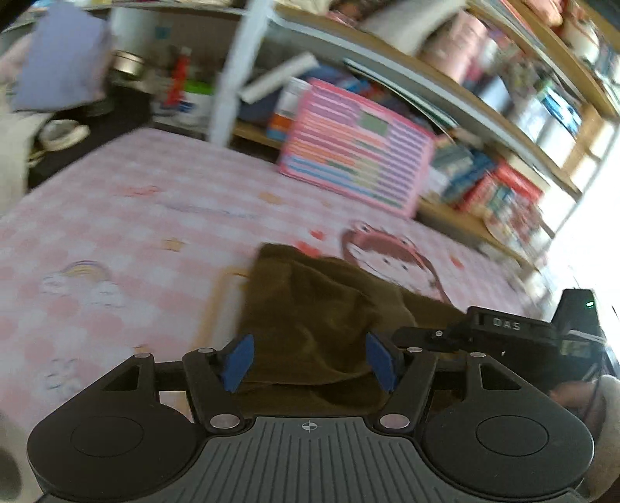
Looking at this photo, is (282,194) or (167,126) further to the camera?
(167,126)

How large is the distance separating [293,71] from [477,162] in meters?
0.507

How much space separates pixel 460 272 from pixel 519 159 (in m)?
0.394

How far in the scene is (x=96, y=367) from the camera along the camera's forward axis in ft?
0.585

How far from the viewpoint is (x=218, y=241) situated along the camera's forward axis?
0.346m

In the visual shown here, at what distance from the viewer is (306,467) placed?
0.046m

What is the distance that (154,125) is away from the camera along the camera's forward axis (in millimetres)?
561

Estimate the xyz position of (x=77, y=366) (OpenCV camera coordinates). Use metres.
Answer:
(-0.191, 0.081, 0.170)

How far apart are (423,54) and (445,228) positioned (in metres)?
0.452

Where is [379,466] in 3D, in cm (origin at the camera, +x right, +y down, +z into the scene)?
(1.3, 3.8, 4.5)

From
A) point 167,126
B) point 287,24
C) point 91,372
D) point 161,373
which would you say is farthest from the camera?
point 167,126

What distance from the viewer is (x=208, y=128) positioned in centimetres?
61.1

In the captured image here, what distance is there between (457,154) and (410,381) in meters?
0.715

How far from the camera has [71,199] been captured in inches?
11.47

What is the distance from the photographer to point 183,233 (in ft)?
1.089

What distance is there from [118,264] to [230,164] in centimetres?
32.4

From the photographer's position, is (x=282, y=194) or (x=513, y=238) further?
(x=513, y=238)

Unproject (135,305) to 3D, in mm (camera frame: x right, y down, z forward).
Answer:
(-166, 36, 237)

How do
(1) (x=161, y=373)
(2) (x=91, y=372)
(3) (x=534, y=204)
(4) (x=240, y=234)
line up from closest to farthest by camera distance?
(1) (x=161, y=373) → (2) (x=91, y=372) → (4) (x=240, y=234) → (3) (x=534, y=204)

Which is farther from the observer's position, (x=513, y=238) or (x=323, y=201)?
(x=513, y=238)

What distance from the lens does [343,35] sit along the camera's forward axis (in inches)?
18.63

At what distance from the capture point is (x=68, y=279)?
21.8 centimetres

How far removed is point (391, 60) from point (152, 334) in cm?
69.2
